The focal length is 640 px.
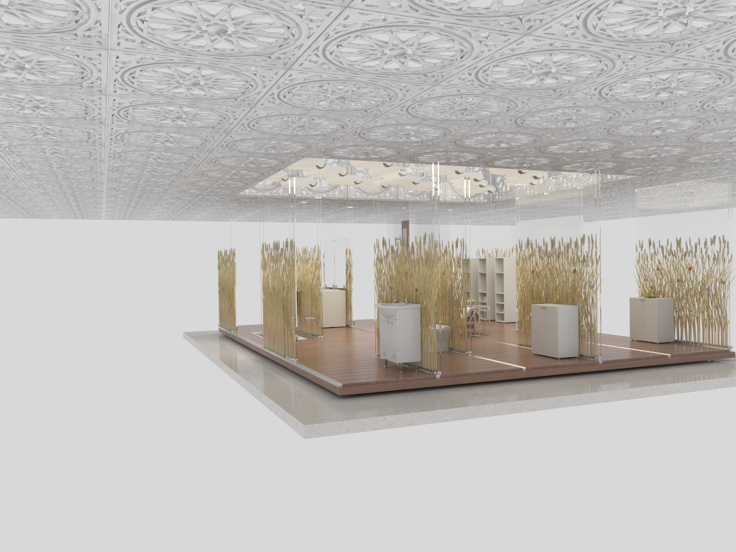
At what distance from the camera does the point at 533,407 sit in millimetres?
7008

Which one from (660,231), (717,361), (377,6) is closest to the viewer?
(377,6)

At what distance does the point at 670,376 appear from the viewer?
8256 mm

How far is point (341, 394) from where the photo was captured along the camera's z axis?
23.4 feet

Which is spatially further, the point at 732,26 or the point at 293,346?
the point at 293,346

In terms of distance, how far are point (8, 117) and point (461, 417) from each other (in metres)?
5.37

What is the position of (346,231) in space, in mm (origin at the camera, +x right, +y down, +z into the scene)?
(-476, -959, 13834)

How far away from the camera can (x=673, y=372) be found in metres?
8.58

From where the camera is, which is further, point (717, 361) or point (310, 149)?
point (717, 361)

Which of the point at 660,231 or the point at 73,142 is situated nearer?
the point at 73,142

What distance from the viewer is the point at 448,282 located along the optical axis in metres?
9.77

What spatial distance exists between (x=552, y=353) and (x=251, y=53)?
20.4 ft

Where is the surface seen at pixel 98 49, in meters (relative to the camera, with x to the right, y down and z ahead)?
(-1.79, -1.51, 4.25)

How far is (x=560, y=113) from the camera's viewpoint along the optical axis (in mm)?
6279

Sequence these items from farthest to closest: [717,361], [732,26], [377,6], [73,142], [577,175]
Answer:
[717,361] > [577,175] > [73,142] > [732,26] > [377,6]

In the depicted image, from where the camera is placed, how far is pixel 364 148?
8021mm

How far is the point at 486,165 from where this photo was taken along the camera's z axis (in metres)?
9.48

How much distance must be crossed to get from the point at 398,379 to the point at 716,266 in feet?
18.5

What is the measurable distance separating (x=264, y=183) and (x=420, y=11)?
391 inches

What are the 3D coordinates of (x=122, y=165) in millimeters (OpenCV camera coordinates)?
(-3478, -1564, 9033)

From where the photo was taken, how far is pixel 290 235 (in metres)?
8.82

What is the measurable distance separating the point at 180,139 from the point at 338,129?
1.89 meters

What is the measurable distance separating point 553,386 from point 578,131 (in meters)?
3.02
